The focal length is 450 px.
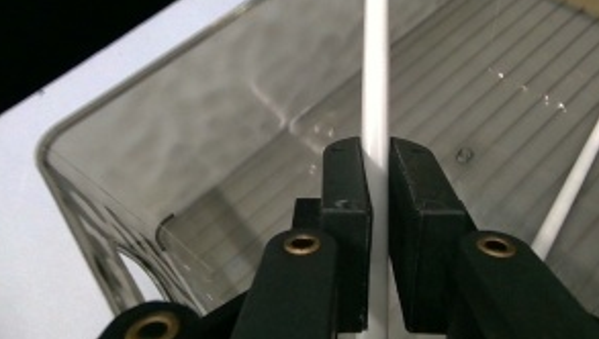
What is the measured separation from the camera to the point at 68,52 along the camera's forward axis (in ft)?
1.034

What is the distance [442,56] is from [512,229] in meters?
0.098

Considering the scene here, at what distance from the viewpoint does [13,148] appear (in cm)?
25.9

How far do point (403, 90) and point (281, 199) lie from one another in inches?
3.24

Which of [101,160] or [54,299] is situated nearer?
[101,160]

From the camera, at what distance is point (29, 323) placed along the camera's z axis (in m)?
0.203

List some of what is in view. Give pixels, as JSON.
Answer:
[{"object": "white chopstick", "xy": [375, 27]}]

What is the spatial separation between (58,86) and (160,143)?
0.454 feet

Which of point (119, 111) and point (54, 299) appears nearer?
point (119, 111)

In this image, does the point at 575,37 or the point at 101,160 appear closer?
the point at 101,160

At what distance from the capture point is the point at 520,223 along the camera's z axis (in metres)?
0.176

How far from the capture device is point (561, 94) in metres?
0.200

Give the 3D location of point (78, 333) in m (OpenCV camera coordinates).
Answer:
(-0.092, 0.069, 0.196)

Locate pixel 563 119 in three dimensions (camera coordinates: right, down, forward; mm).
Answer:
(121, -23, 194)

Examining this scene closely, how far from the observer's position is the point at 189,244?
0.672 ft

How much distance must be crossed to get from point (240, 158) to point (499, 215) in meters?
0.120

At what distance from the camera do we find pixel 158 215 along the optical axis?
8.07 inches

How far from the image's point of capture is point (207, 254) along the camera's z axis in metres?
0.201
